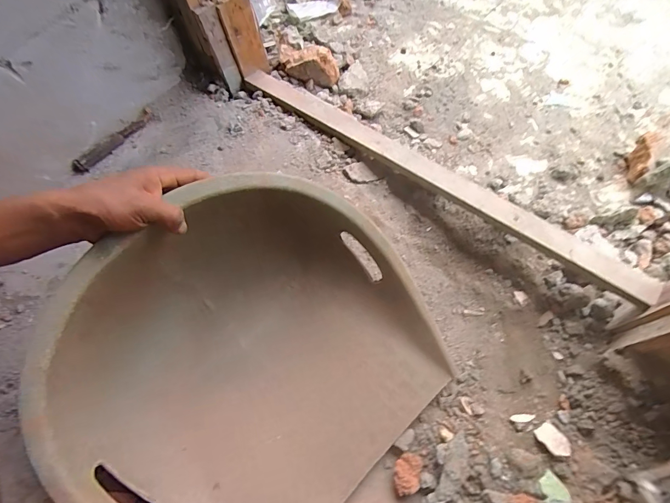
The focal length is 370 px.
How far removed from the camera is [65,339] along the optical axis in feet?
1.168

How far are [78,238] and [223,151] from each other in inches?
13.90

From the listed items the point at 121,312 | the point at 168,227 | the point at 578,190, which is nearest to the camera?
the point at 168,227

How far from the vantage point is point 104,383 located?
44.5cm

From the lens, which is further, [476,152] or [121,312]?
[476,152]

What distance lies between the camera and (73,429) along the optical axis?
1.263 ft

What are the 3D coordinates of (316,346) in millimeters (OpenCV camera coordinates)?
(-25, 132, 517)

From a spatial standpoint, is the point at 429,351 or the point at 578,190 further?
the point at 578,190

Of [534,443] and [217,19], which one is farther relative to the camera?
[217,19]

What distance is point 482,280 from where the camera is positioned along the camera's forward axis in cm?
56.8

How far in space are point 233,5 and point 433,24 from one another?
0.467 m

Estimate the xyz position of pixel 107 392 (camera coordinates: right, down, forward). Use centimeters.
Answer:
(-27.4, 17.0, 45.0)

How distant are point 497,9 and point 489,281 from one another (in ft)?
2.257

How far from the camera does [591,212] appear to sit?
2.053 feet

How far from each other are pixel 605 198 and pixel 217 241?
64.7 cm

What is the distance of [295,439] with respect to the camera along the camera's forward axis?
0.482 metres

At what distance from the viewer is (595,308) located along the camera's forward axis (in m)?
0.539

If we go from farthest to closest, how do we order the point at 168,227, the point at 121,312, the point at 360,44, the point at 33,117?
the point at 360,44 → the point at 33,117 → the point at 121,312 → the point at 168,227

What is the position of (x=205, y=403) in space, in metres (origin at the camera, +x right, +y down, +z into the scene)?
(-0.168, 0.197, 0.485)

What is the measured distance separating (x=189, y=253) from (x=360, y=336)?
0.823 ft

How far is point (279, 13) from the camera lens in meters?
0.856

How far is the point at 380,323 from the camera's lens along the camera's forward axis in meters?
0.517

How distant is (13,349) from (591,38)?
1211 millimetres
